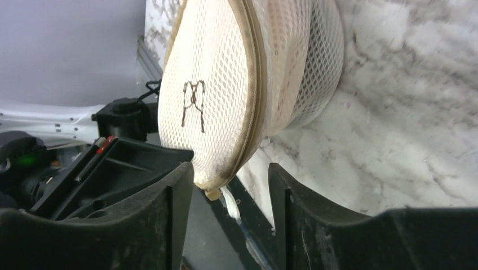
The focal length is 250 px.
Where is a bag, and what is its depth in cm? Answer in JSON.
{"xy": [254, 58], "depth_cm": 11.7}
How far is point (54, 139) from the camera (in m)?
0.418
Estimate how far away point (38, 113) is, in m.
0.408
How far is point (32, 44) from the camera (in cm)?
54.4
